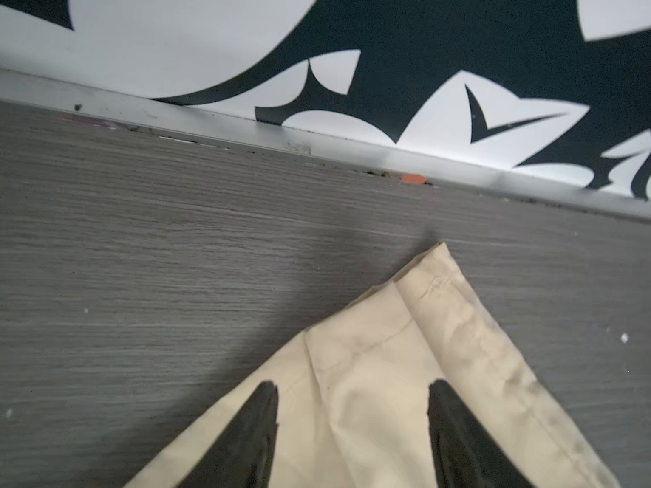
Input: Give me the range from the camera to the point at [34, 161].
Output: 19.5 cm
Input: What depth does the camera see the beige shorts at [439, 327] at?
Output: 20.7 cm
Input: What's the as-the-crow-flies distance from the point at [34, 161] to the beige shorts at [439, 327]?
Output: 28.9 cm
Input: Which one's further back, the point at [111, 475] or the point at [409, 227]?
Output: the point at [409, 227]
Input: What's the spatial distance between the point at [409, 227] and the point at [576, 246]?
Output: 17.3 cm
